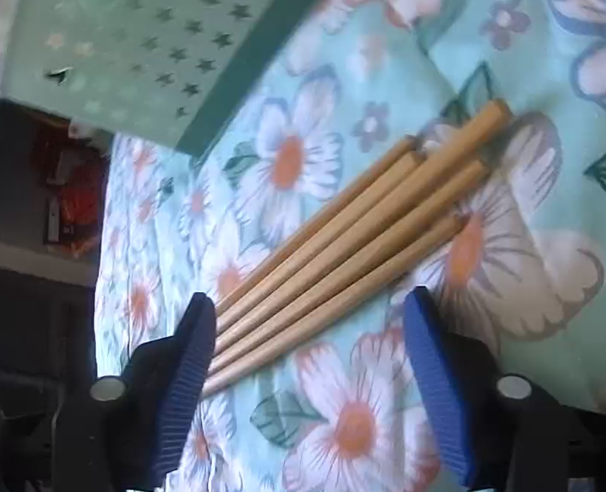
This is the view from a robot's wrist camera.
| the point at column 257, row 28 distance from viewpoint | 205 millimetres |
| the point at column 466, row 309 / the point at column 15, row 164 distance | 1077 millimetres |
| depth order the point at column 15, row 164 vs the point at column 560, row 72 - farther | the point at column 15, row 164 |
